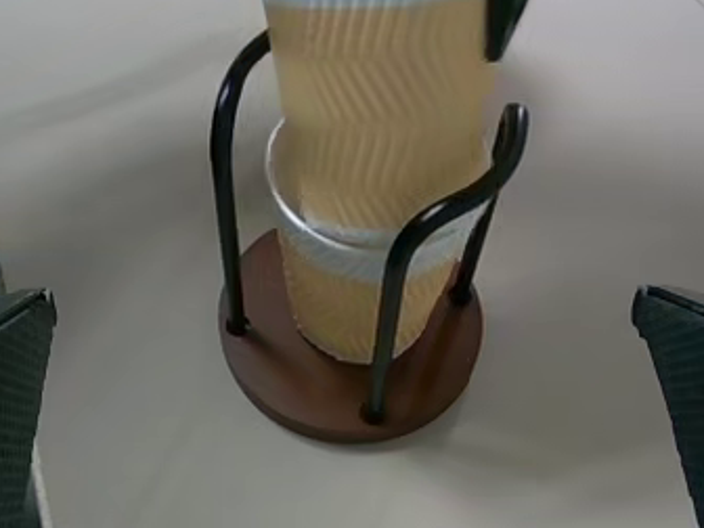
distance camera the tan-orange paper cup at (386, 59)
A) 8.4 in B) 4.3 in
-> A) 8.4 in
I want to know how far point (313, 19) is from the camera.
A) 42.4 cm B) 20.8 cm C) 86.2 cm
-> B) 20.8 cm
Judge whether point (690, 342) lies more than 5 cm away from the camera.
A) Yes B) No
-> A) Yes
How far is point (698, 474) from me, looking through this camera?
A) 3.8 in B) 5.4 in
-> A) 3.8 in
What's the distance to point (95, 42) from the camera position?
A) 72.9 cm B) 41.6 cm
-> B) 41.6 cm
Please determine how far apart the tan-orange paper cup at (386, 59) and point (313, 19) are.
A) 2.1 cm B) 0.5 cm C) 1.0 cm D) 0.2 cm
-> A) 2.1 cm
